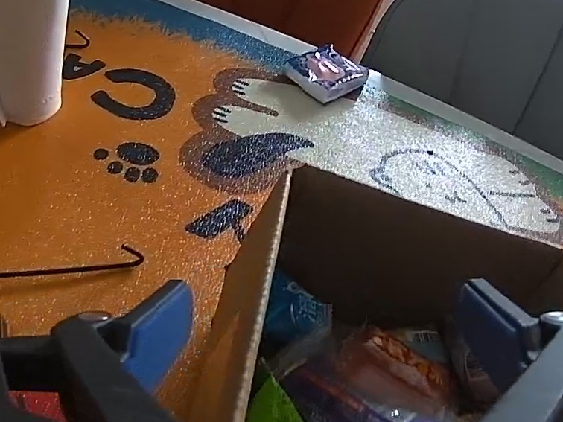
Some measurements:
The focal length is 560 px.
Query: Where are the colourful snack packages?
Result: The colourful packages are inside the open cardboard box.
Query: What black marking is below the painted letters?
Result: A paw print
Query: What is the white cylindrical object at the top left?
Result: It looks like a roll of paper towels.
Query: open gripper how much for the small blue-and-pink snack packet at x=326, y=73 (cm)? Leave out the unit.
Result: 6.4
